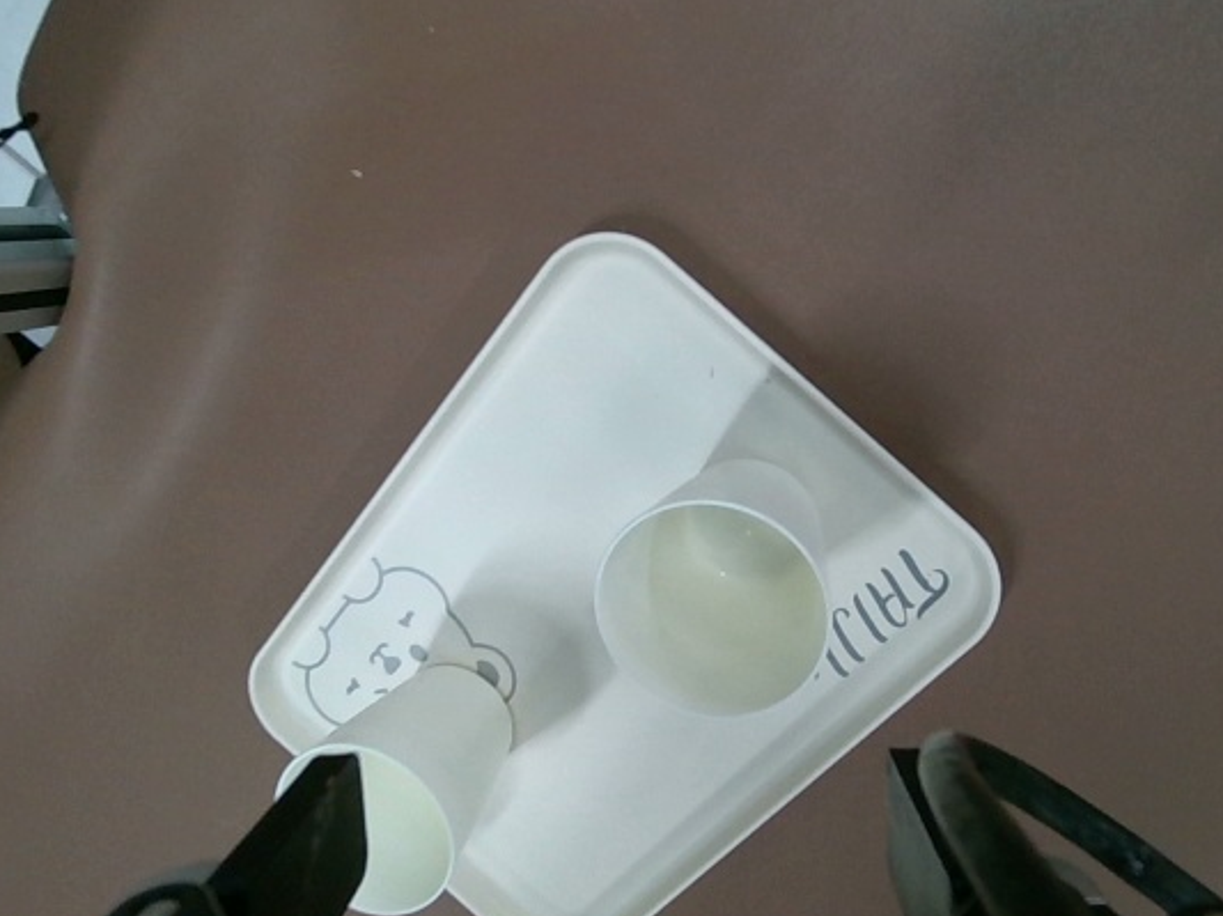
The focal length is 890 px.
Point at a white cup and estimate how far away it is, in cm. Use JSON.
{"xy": [710, 586], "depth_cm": 35.3}
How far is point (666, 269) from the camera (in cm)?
33.7
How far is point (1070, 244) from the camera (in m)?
0.309
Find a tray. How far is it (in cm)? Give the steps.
Location: (618, 379)
Edges: (413, 446), (800, 788)
Apparent size = √((800 − 413)² + (788 − 446)²) = 516 px
Real size ≈ 21.9 cm
Distance = focal length × real size / apparent size = 890 × 21.9 / 516 = 37.8 cm
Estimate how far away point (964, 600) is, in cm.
34.5
